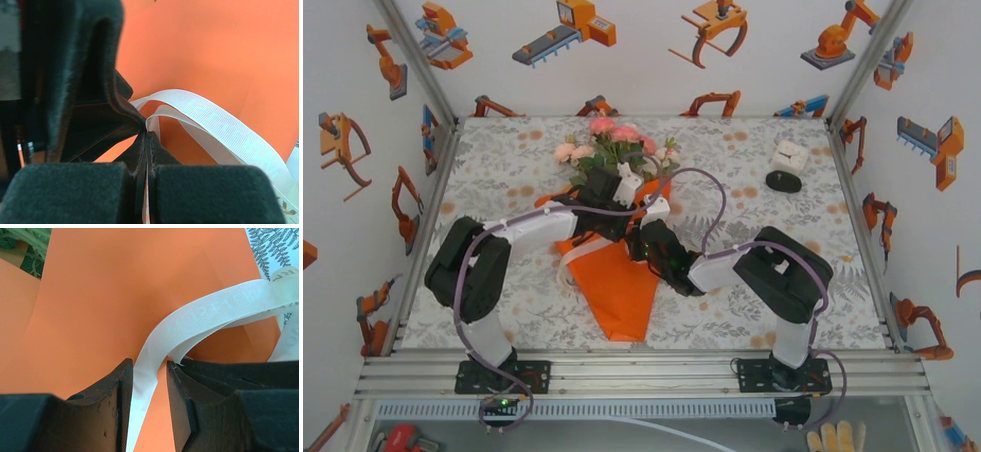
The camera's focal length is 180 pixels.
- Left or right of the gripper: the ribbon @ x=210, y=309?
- Right.
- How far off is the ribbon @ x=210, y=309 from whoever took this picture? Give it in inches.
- 5 inches.
